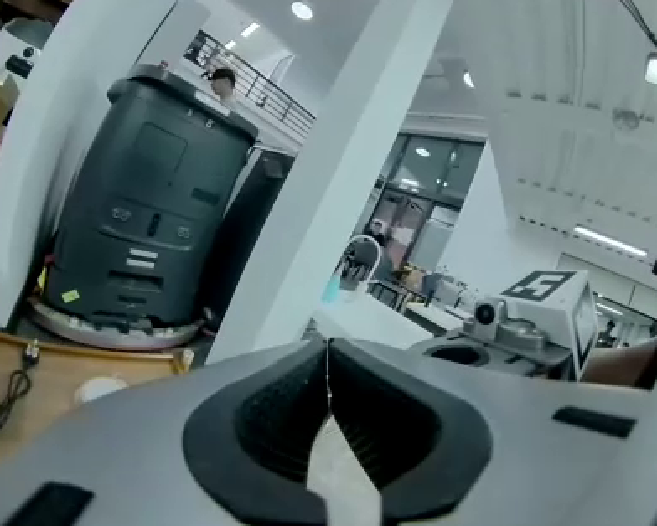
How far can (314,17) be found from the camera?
342.2cm

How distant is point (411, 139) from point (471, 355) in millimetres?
7752

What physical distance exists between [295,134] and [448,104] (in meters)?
3.857

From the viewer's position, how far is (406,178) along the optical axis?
21.685 feet

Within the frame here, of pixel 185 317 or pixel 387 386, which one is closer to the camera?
pixel 387 386

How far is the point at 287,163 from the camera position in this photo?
45.36 inches

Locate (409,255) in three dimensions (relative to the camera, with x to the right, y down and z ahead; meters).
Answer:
(2.053, -0.164, 6.259)

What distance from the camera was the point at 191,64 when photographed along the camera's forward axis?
4076mm

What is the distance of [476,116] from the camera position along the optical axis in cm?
484.3

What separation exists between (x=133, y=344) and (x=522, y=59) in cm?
298.0

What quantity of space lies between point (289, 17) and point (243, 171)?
4806 mm

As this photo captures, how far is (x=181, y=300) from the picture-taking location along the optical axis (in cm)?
97.7

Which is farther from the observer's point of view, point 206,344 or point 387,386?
point 206,344

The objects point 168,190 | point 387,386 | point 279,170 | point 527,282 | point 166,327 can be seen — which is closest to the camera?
point 387,386

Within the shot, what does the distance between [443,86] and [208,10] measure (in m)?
4.952

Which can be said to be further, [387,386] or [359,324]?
[359,324]

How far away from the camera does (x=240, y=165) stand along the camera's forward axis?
0.956 m

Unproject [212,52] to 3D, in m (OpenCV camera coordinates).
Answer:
(-2.674, -4.652, 4.201)

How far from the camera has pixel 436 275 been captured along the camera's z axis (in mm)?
3810

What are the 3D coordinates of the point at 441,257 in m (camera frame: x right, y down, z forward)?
(2.575, -0.089, 5.519)

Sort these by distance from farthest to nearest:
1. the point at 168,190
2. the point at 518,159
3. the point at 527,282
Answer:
the point at 518,159, the point at 168,190, the point at 527,282

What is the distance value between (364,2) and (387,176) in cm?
464.3

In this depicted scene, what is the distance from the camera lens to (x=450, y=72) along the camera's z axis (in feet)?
12.676
